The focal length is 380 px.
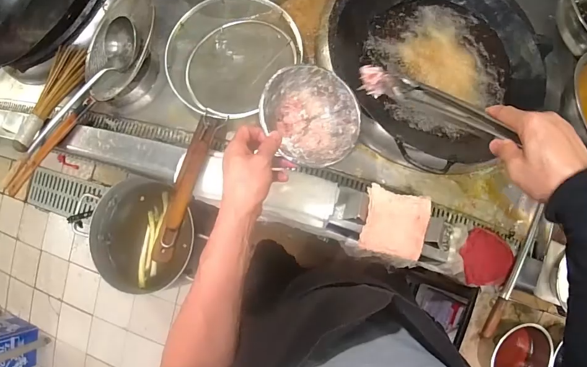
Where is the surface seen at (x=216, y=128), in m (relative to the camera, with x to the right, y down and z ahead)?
(-0.157, -0.116, 0.778)

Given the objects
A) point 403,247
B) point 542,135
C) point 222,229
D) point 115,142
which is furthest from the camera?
point 115,142

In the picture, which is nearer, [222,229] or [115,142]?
[222,229]

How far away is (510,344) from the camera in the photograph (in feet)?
2.459

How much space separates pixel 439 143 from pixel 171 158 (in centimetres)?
55.4

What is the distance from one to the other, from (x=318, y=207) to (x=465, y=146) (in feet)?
1.069

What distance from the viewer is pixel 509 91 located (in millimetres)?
718

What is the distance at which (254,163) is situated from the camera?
503 mm

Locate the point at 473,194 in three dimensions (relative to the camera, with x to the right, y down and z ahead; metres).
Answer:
(0.405, 0.011, 0.799)

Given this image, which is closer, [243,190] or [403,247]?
[243,190]

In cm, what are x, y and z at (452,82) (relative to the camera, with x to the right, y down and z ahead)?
(31.5, -21.5, 70.8)

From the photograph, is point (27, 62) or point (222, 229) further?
point (27, 62)

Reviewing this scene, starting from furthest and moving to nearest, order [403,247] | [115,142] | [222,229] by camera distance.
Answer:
1. [115,142]
2. [403,247]
3. [222,229]

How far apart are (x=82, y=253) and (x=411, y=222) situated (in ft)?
4.813

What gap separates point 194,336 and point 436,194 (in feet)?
1.969

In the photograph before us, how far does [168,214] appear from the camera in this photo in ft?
2.243

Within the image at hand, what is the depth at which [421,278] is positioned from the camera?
1016 millimetres

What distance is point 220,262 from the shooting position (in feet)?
1.508

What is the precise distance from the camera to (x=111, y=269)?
3.214 ft

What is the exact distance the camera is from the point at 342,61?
743 mm

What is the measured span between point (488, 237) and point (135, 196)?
903mm

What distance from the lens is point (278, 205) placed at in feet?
2.406

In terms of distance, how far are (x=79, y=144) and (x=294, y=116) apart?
54.6 cm
